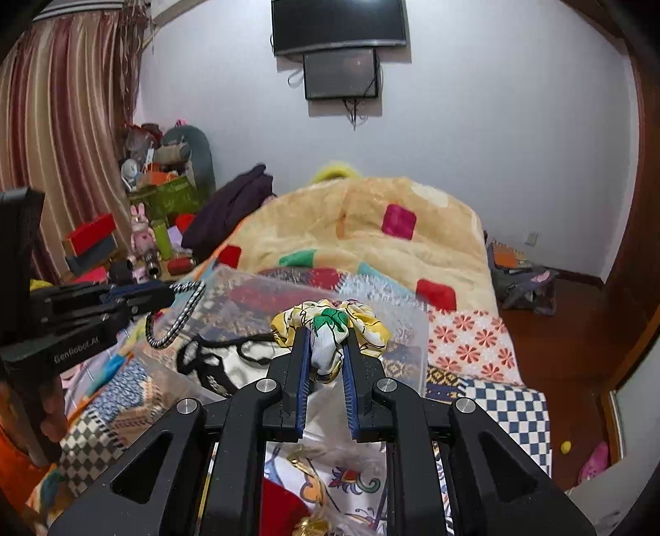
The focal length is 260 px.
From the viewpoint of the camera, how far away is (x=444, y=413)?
6.6 cm

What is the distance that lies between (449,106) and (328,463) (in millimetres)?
1494

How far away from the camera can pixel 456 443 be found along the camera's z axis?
5.3 cm

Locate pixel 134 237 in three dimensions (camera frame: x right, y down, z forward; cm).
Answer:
(-88.6, -14.4, 91.5)

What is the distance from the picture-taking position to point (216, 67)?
119.8 cm

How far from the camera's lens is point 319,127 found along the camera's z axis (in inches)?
52.05

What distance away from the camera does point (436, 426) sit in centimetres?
6.2

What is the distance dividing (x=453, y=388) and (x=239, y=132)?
1.734m

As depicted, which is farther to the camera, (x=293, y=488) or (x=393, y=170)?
(x=393, y=170)

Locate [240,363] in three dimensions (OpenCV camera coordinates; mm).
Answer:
(-97, 103, 252)

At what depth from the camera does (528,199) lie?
116.1 centimetres

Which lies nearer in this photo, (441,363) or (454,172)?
(441,363)

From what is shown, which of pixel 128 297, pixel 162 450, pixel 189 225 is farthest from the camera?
pixel 189 225

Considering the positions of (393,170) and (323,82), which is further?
(393,170)

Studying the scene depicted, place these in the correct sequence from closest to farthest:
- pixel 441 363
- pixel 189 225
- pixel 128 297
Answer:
pixel 128 297 → pixel 441 363 → pixel 189 225

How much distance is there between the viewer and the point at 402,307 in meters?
0.263

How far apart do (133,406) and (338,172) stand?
1439mm

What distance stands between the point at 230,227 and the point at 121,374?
613mm

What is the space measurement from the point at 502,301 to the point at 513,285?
0.380ft

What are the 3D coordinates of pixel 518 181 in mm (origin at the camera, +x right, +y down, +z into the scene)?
(1091, -507, 1134)

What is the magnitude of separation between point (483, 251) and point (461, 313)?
0.966ft

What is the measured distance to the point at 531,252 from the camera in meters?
1.314

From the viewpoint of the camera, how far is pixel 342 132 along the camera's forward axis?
1308 millimetres
